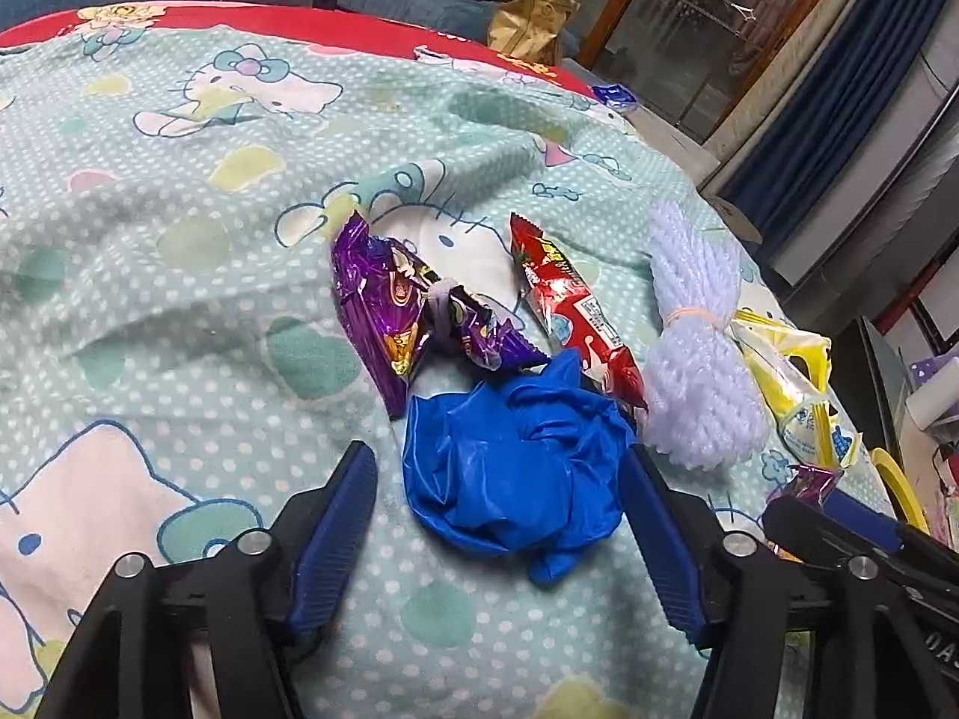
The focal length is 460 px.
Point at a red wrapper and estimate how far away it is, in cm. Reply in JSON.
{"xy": [562, 300], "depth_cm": 18.2}
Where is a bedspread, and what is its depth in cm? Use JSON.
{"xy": [130, 367], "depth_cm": 10.1}
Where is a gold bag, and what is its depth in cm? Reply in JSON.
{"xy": [525, 26], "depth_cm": 81.5}
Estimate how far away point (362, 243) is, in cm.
14.5
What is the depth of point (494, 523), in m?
0.10
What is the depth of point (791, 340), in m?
0.24
